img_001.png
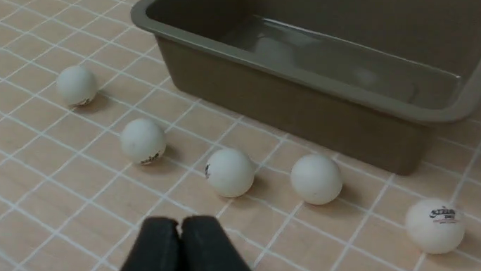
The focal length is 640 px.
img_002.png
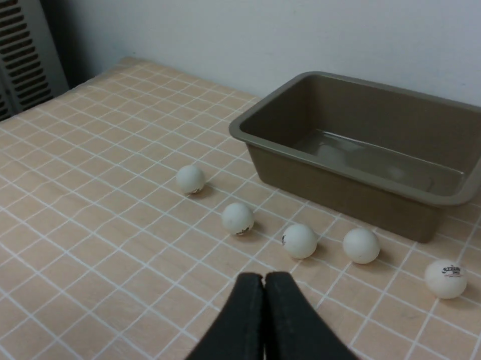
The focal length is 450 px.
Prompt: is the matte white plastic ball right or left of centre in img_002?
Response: Right.

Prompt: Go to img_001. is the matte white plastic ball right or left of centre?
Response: Right.

